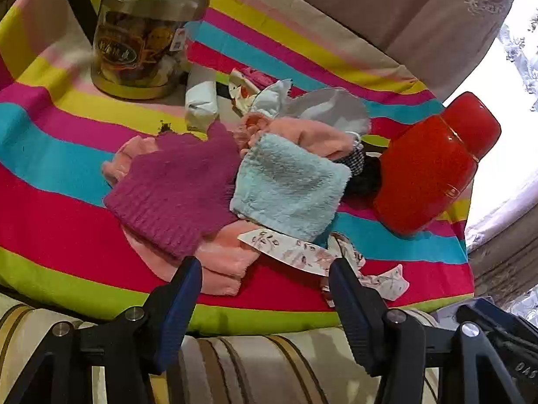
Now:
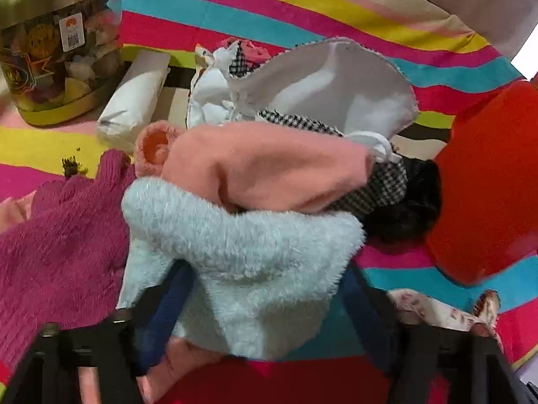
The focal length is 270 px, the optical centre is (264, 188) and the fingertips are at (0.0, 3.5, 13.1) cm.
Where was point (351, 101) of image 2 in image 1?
[337, 119]
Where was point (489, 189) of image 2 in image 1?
[409, 171]
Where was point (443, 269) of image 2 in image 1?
[383, 222]
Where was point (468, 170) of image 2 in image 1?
[398, 162]
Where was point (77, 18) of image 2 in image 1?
[185, 31]
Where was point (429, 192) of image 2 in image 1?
[375, 175]
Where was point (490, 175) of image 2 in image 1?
[410, 164]
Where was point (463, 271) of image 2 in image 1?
[396, 225]
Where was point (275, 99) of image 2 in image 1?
[303, 113]
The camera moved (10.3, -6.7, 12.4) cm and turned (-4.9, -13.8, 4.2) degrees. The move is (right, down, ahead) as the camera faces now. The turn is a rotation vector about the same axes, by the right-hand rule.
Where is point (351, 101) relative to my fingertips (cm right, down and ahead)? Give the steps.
Match in image 1: (337, 119)
Lens distortion: small
Corrected for the turn = (337, 119) rotated by (4.9, 13.8, -4.2) degrees = (409, 77)
Parallax in x = 409 - 351 = 58 px
Pixels from centre = 409 - 264 = 145 px
Depth = (focal length × move right - pixels from centre × move ahead) / parallax = (270 × 10.3 - 145 × 12.4) / 58 = (2781 - 1798) / 58 = 983 / 58 = 16.9 cm
Right of the camera ≈ 5.9 cm
Down from the camera ≈ -5.9 cm
From the fingertips = (right, down, depth) - fingertips = (5.9, -5.9, 16.9) - (0.0, 3.5, 13.1) = (5.9, -9.4, 3.8) cm
Between the fingers? no
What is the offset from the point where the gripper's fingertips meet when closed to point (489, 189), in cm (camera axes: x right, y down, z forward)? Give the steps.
Match in image 1: (409, 171)
Lens distortion: too large to triangulate
Depth by eye ≈ 14.1 cm
Right of the camera ≈ 15.9 cm
Down from the camera ≈ 0.0 cm
From the fingertips = (right, down, depth) - fingertips = (15.9, 0.0, 14.1) - (0.0, 3.5, 13.1) = (15.9, -3.5, 1.0) cm
Between the fingers? no
